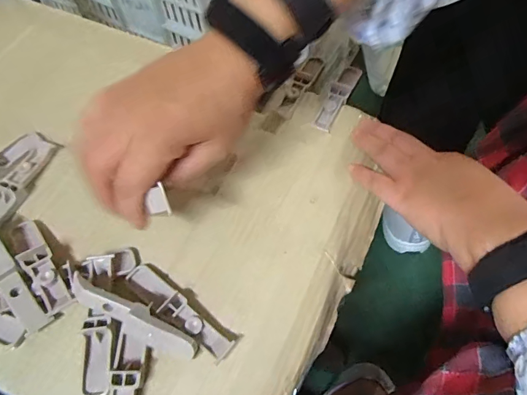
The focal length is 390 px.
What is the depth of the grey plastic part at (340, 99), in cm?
37.9
